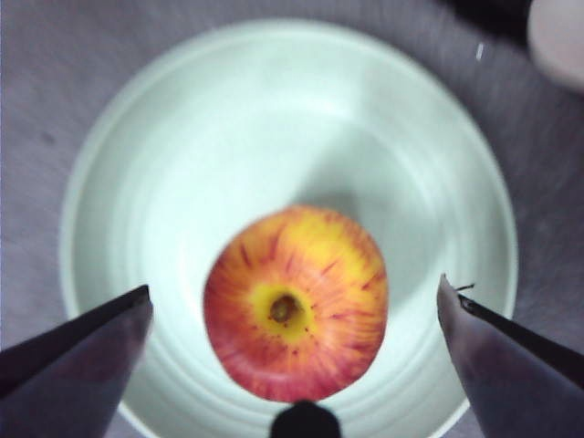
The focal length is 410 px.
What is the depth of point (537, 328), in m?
0.192
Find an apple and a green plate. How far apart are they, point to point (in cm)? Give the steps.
Apple: pixel (297, 292), depth ≈ 12.8 cm
Green plate: pixel (260, 118), depth ≈ 19.9 cm
Gap across the image ≈ 7.4 cm
Depth gap = 19.9 − 12.8 = 7.1 cm
Distance = √(gap across the image² + depth gap²) = √(7.4² + 7.1²) = 10.3 cm
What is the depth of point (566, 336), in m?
0.191
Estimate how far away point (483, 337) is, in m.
0.108
